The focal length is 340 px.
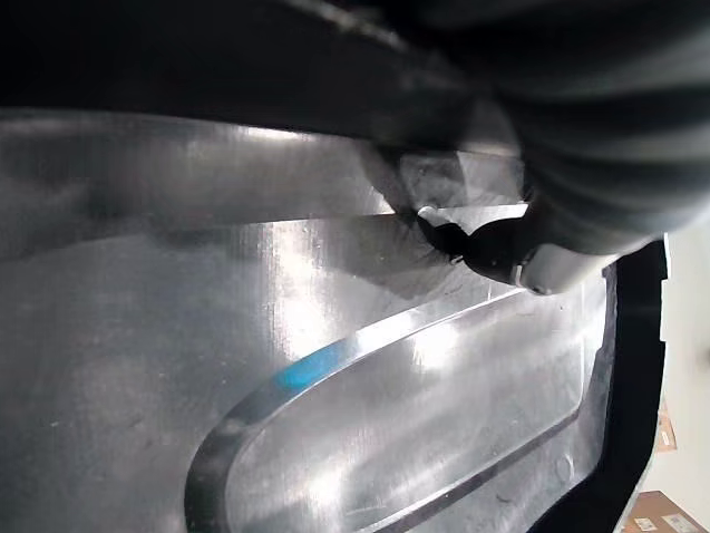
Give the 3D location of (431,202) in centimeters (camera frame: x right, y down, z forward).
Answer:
(2.2, -1.8, 9.6)

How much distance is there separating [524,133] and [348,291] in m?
0.047

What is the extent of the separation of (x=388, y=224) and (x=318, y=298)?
27 millimetres

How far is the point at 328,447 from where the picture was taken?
0.076 metres

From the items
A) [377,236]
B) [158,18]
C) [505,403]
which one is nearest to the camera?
[158,18]

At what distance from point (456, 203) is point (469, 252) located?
0.055ft

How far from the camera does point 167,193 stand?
0.177 feet

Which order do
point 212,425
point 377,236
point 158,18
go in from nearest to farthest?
point 158,18 → point 212,425 → point 377,236

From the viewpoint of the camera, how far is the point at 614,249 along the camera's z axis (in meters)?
0.062

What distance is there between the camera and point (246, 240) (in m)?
0.062

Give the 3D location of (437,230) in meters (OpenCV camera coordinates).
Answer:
(0.025, -0.011, 0.100)

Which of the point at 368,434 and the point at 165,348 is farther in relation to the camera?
the point at 368,434

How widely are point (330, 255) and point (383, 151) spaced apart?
0.088 ft

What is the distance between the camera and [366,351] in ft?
0.271

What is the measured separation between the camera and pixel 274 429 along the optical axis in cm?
6.7

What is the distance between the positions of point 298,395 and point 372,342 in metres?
0.023

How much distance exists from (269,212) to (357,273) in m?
0.026

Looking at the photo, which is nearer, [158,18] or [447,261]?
[158,18]

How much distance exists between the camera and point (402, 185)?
0.282ft

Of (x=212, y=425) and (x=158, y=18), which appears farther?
(x=212, y=425)

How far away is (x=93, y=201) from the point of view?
4.9cm

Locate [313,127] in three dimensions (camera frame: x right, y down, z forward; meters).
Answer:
(-0.008, -0.026, 0.064)

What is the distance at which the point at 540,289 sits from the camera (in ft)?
0.252
